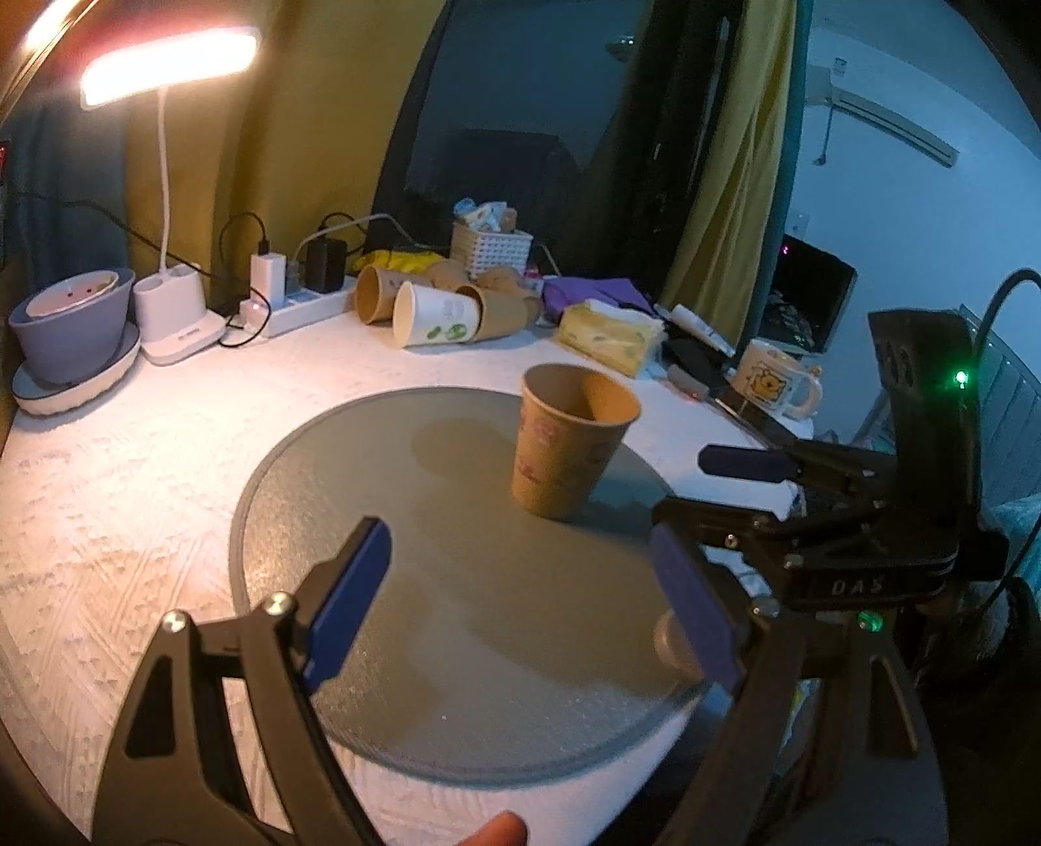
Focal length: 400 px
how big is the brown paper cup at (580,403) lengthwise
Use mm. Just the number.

102

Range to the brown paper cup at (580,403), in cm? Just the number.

27

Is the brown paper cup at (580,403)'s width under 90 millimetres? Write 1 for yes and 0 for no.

1

